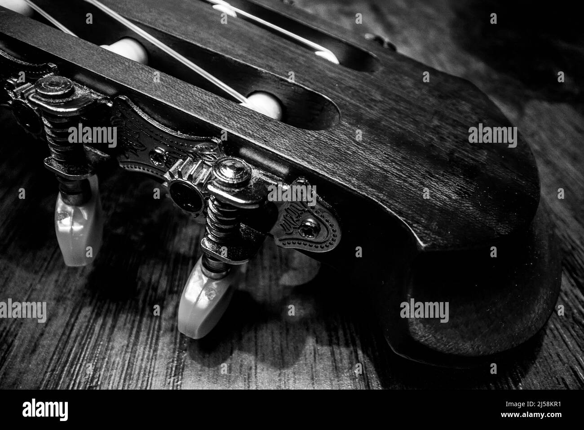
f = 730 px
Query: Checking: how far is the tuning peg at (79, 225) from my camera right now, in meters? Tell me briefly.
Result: Approximately 0.158 metres.
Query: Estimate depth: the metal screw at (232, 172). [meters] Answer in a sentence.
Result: I'd say 0.129 metres.
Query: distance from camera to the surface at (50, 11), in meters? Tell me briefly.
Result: Roughly 0.170 metres from the viewpoint.
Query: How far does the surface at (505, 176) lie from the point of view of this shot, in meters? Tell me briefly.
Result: About 0.146 metres from the camera.
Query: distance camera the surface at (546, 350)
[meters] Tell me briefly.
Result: About 0.156 metres from the camera.
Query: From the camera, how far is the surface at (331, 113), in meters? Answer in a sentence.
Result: The surface at (331, 113) sits about 0.152 metres away.
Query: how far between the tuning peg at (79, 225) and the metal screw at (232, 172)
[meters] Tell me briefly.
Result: 0.047 metres or so.
